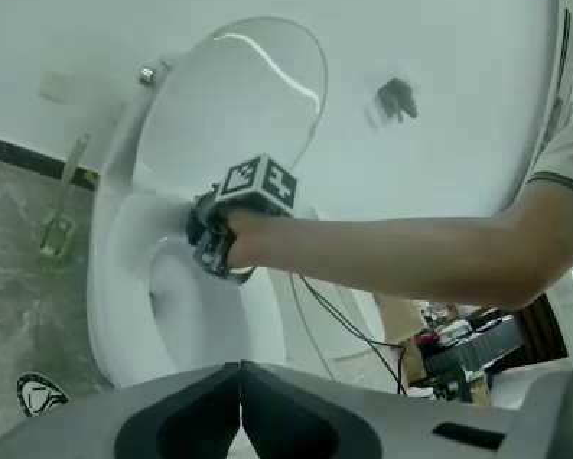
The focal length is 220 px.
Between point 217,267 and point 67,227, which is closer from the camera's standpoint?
point 217,267

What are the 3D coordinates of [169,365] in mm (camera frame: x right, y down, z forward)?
(-144, 177, 220)

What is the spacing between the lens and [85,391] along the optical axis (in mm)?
294

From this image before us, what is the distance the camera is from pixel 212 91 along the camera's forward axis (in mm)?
345

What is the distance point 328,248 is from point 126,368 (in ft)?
0.897

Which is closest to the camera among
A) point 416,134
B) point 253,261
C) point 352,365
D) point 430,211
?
point 253,261

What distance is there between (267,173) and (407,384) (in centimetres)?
394.9

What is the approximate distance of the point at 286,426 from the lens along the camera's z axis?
0.066 metres

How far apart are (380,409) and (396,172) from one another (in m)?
1.453

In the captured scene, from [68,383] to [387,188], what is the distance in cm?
172.7

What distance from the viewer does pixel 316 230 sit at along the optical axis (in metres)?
0.234

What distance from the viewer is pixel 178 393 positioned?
0.061 meters

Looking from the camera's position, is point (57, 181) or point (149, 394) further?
point (57, 181)

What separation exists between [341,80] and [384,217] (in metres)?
1.167

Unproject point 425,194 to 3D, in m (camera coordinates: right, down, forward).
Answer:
(1.073, -0.285, 1.635)

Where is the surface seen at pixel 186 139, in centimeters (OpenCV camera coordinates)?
(-18.2, -17.8, 37.7)

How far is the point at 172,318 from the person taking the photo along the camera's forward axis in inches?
18.59

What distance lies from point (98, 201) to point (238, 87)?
1.069 ft

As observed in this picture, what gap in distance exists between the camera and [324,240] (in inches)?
8.95

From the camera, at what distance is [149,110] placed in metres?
0.303

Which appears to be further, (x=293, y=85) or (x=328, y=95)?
(x=328, y=95)

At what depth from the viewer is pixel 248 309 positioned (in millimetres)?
431

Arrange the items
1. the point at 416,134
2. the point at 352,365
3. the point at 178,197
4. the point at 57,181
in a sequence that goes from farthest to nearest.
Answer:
the point at 352,365 > the point at 416,134 > the point at 57,181 > the point at 178,197
